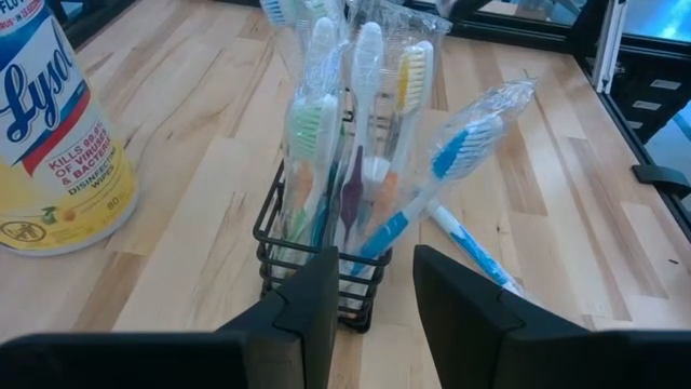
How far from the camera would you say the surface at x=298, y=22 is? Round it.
~19cm
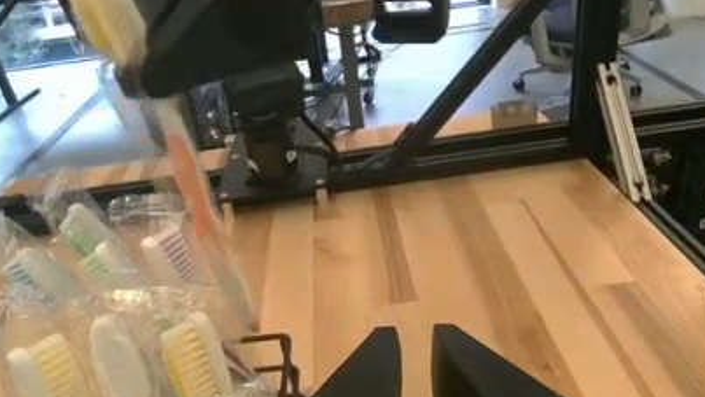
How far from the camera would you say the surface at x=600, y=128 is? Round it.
~62cm
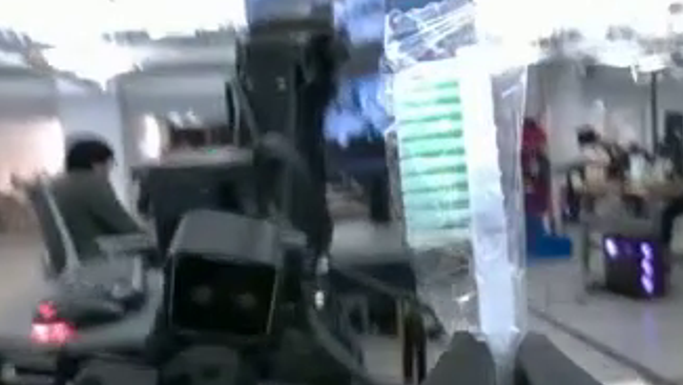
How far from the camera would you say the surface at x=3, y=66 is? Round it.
~488cm
